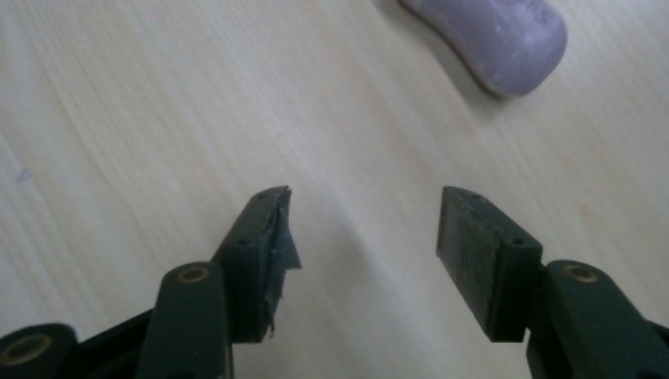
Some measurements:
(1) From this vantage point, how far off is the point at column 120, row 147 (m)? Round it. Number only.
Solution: 0.13
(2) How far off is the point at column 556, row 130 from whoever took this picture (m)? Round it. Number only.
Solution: 0.18
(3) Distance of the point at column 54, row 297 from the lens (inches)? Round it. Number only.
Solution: 5
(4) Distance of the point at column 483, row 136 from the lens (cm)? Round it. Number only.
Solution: 17
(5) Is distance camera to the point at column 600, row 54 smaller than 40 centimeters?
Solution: yes
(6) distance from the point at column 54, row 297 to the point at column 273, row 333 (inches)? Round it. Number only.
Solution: 3
